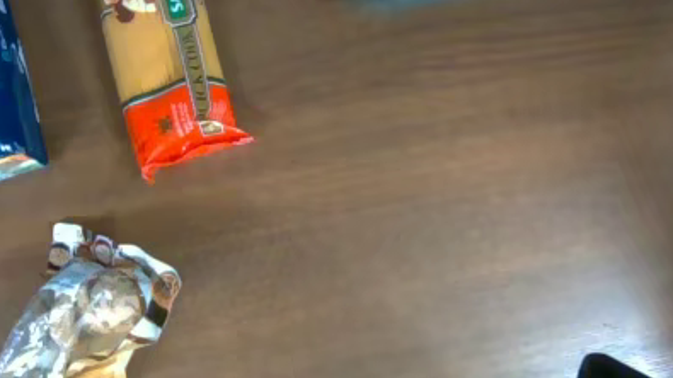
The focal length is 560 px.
Prompt: Distance of the spot at pixel (254,194) from the lens? Answer in a sentence.
Response: I'd estimate 0.439 m.

Prompt: Between the spot at pixel (203,377) and the spot at pixel (379,288), how far is it? Tell me briefly.
Response: Just about 0.151 m.

Prompt: How far is the spot at pixel (498,286) from me, looking through this camera? Answer in a sentence.
Response: It's 0.456 m away.

Prompt: How far away does the spot at pixel (414,169) sit from the point where this was shot? Tell me briefly.
Response: Looks like 0.462 m.

Prompt: Give an estimate of the distance between the spot at pixel (498,286) and the spot at pixel (181,251). Tell me briefly.
Response: About 0.255 m apart.

Prompt: I'm checking: the spot at pixel (379,288) further than 1 m from the camera? (Y/N)
Response: N

